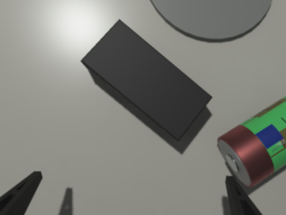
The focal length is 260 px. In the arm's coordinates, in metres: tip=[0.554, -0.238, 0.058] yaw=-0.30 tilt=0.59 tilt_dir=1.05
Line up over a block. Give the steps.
Block: at (147, 80)
Going straight down, the gripper lands at: (133, 163)
Offset right in the picture ~ 0.005 m
Offset up in the picture ~ 0.048 m
Picture right, in the arm's axes = (cos(yaw), sin(yaw)) = (cos(-0.30), sin(-0.30)) = (0.955, -0.296)
Picture up, in the arm's axes = (-sin(yaw), cos(yaw)) = (0.296, 0.955)
Move = offset right * picture right + offset up * picture up = 0.005 * (0.955, -0.296) + 0.048 * (0.296, 0.955) = (0.019, 0.044) m
Goal = tip + move = (0.554, -0.238) + (0.019, 0.044) = (0.573, -0.194) m
Length of the move = sqrt(0.019**2 + 0.044**2) = 0.048 m
Lined up already (within 0.02 m)? 0.048 >= 0.02, so no
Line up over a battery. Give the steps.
Battery: at (276, 135)
Going straight down, the gripper lands at: (133, 163)
Offset right in the picture ~ 0.077 m
Offset up in the picture ~ 0.020 m
Picture right, in the arm's axes = (cos(yaw), sin(yaw)) = (cos(-0.30), sin(-0.30)) = (0.955, -0.296)
Picture up, in the arm's axes = (-sin(yaw), cos(yaw)) = (0.296, 0.955)
Move = offset right * picture right + offset up * picture up = 0.077 * (0.955, -0.296) + 0.020 * (0.296, 0.955) = (0.079, -0.004) m
Goal = tip + move = (0.554, -0.238) + (0.079, -0.004) = (0.633, -0.242) m
Length of the move = sqrt(0.079**2 + (-0.004)**2) = 0.079 m
Lined up already (within 0.02 m)? 0.079 >= 0.02, so no
